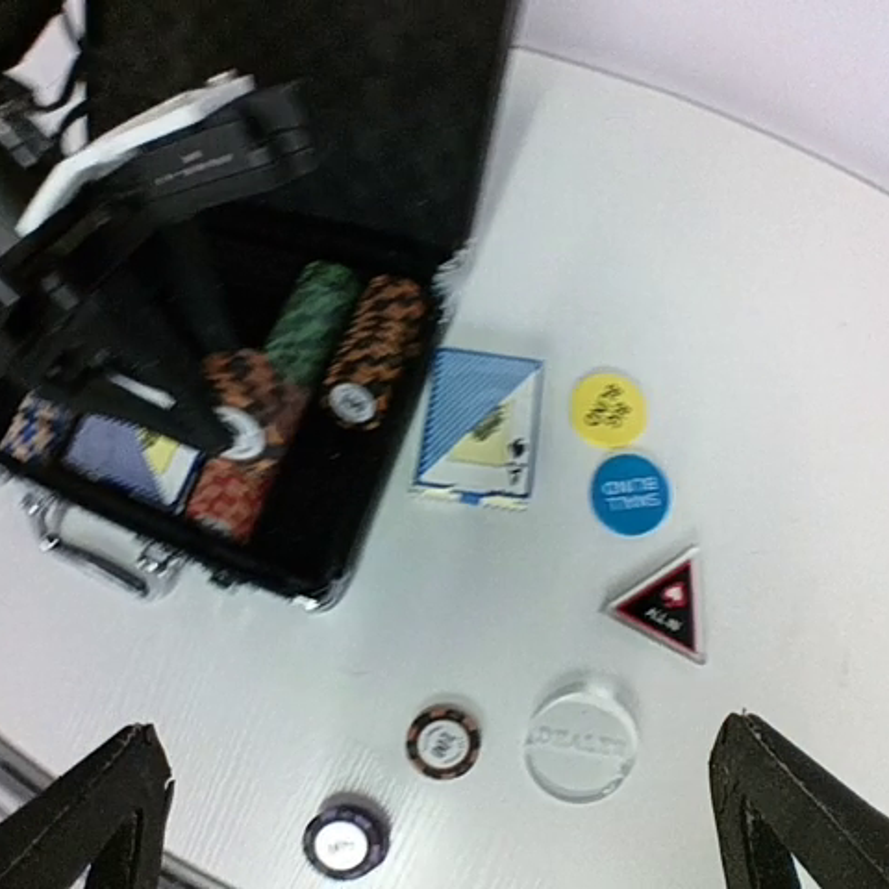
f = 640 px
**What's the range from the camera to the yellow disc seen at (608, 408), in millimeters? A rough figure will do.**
389 millimetres

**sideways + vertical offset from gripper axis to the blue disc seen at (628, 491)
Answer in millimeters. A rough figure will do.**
right 116 millimetres and down 101 millimetres

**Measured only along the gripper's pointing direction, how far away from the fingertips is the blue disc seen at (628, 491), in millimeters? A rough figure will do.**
257 millimetres

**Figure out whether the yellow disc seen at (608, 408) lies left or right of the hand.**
right

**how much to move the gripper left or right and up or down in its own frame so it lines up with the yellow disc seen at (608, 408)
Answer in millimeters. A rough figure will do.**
right 109 millimetres and down 64 millimetres

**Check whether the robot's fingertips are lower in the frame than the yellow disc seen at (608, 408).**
yes

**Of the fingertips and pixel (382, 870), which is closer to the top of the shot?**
the fingertips

